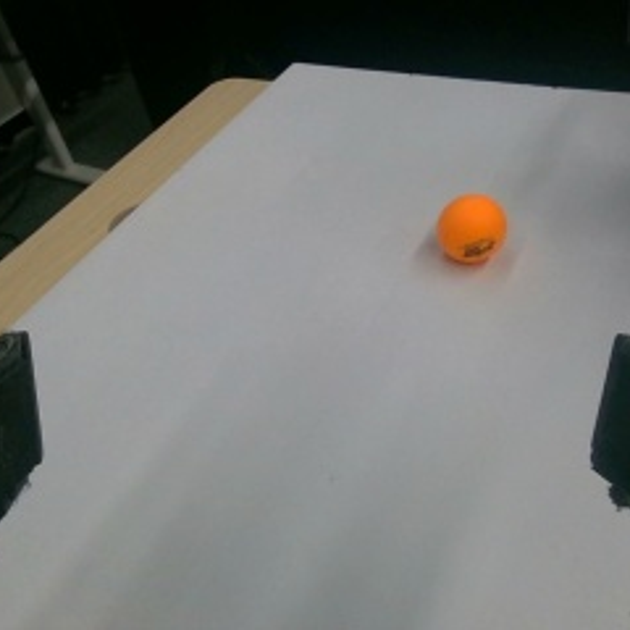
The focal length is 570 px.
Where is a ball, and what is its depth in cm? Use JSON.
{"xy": [471, 229], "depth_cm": 32.2}
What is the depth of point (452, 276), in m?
0.343
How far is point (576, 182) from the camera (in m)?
0.381
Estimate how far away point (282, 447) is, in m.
0.283
